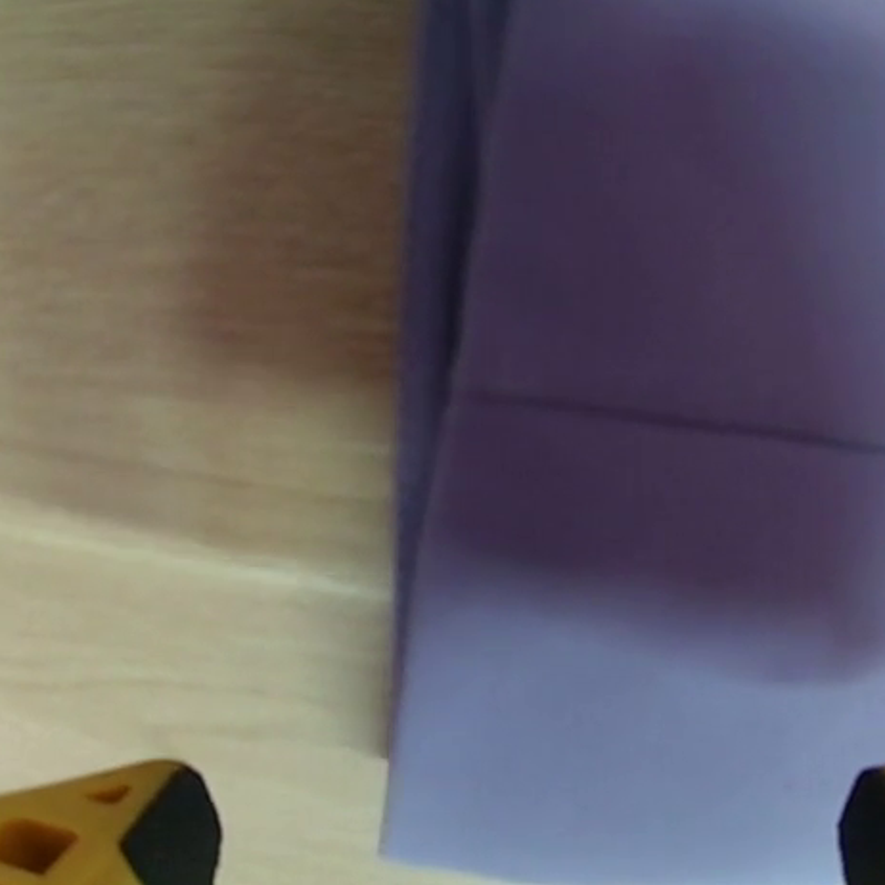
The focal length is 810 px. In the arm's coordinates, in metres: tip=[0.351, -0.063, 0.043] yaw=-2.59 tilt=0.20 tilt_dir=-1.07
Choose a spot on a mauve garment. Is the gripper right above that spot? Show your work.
Mauve garment: pixel (838, 395)
Spot straight below the gripper: (532, 695)
Gap right in the image ≈ 0.041 m
Gap up in the image ≈ 0.046 m
Image right, in the arm's axes = (cos(yaw), sin(yaw)) = (cos(-2.59), sin(-2.59)) = (-0.852, -0.524)
Image up, in the arm's axes = (-sin(yaw), cos(yaw)) = (0.524, -0.852)
Move = gap right × image right + gap up × image up = 0.041 × (-0.852, -0.524) + 0.046 × (0.524, -0.852) = (-0.011, -0.061) m
Target = tip + move = (0.351, -0.063) + (-0.011, -0.061) = (0.340, -0.124) m
Length of the move = √((-0.011)² + (-0.061)²) = 0.062 m
Lined up (within 0.02 m)? 0.062 ≥ 0.02, so no
